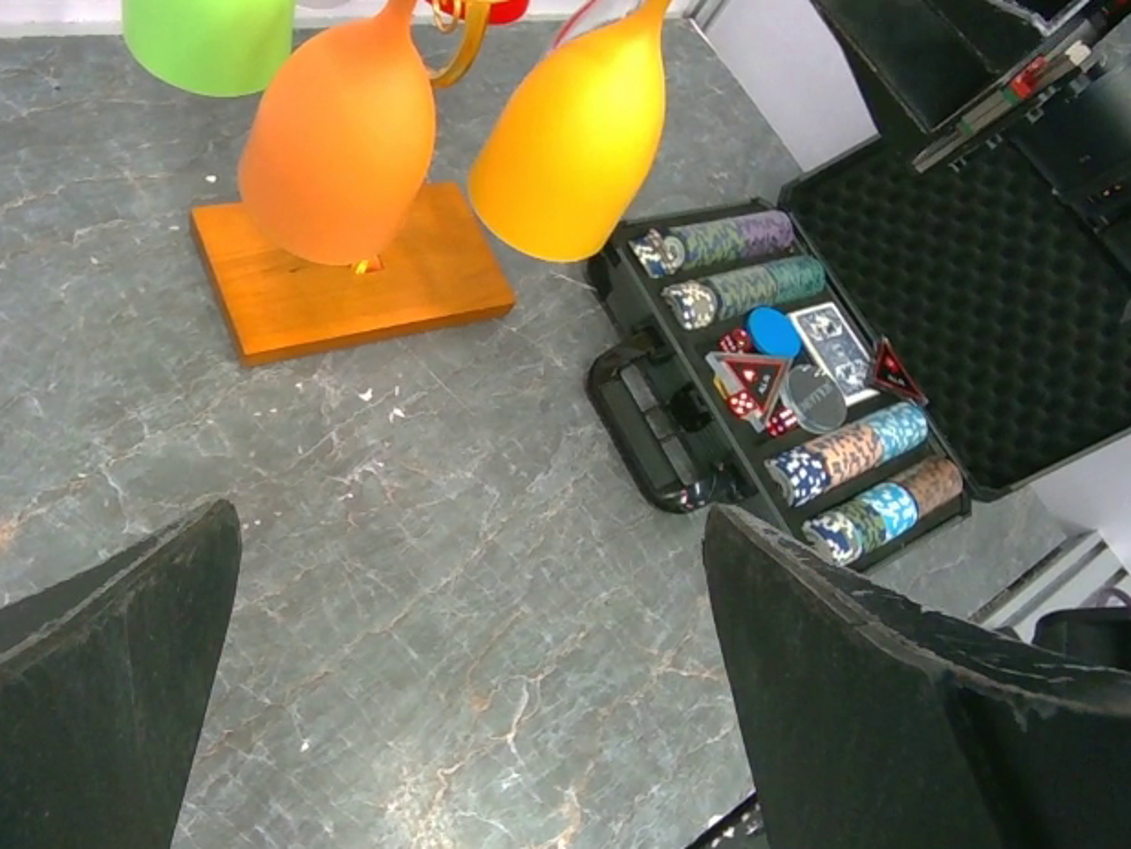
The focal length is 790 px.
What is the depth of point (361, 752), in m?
0.44
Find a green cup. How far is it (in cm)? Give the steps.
Location: (205, 28)
Edges: (125, 39), (291, 39)
Size in the image = 291 − 125 = 166 px
Actual size ≈ 7.9 cm
Distance = focal length × actual size ÷ size in the image = 790 × 7.9 ÷ 166 = 37.6 cm
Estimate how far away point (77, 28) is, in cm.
59.7
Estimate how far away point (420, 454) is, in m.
0.54
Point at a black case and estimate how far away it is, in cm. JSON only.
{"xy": [970, 269], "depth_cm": 69.4}
